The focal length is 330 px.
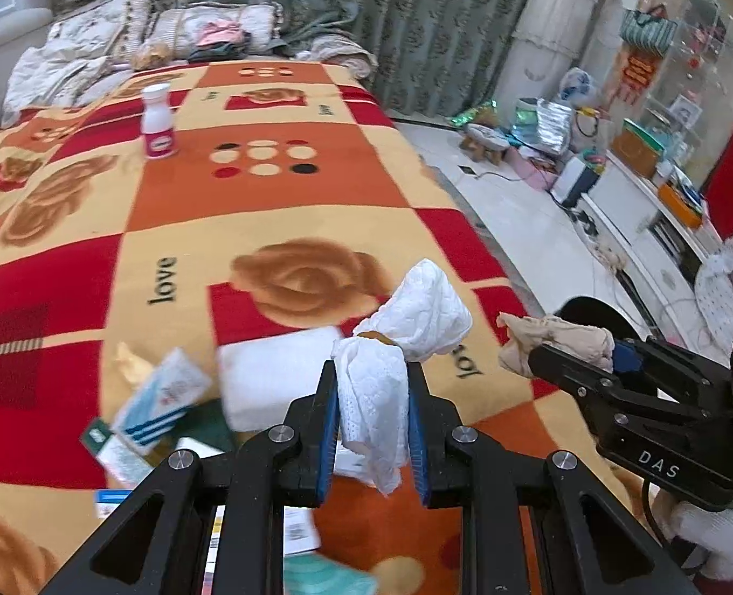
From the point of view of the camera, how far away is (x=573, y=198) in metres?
1.609

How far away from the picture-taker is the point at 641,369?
0.143 meters

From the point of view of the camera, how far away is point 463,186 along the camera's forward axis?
1.498m

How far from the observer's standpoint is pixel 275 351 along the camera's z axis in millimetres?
211

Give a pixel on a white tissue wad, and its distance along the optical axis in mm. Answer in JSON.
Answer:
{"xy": [408, 329], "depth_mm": 122}

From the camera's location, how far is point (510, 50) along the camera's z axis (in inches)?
66.65

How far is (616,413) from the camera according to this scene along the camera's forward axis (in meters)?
0.103

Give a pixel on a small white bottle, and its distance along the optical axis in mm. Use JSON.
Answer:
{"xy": [157, 122], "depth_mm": 341}

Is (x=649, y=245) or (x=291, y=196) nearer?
(x=291, y=196)

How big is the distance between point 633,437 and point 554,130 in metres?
2.140

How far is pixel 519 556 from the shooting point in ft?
0.131

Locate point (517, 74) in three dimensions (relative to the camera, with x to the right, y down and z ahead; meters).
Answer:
(1.029, -1.533, 1.729)

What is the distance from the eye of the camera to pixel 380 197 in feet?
1.305

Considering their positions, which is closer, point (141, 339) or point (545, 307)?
point (141, 339)

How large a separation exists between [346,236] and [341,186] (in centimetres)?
9.6

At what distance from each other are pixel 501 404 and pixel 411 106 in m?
2.267

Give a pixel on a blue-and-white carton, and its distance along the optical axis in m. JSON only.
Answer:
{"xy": [159, 405], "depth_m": 0.164}

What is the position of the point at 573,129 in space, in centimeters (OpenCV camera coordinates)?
(127.7, -103.9, 157.3)

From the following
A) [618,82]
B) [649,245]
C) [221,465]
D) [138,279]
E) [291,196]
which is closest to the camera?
[221,465]

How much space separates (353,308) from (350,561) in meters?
0.200
